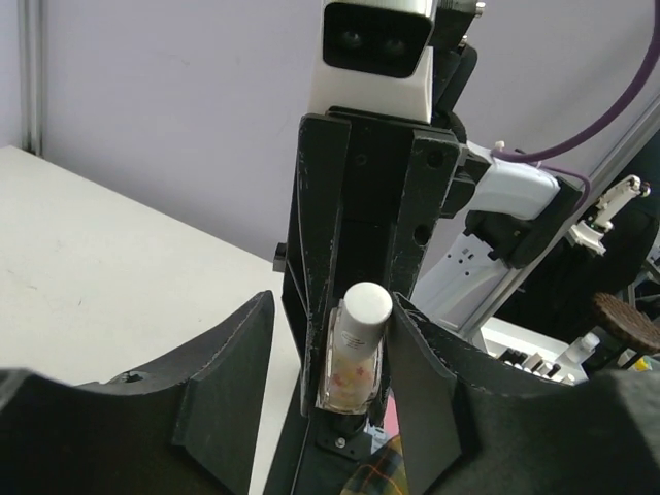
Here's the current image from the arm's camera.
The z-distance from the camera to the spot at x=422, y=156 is 17 centimetres.
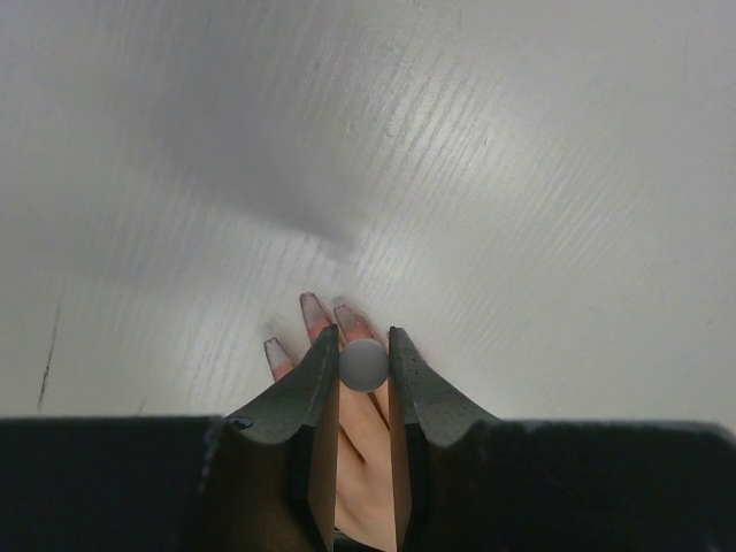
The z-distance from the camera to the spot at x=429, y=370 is 10 centimetres.
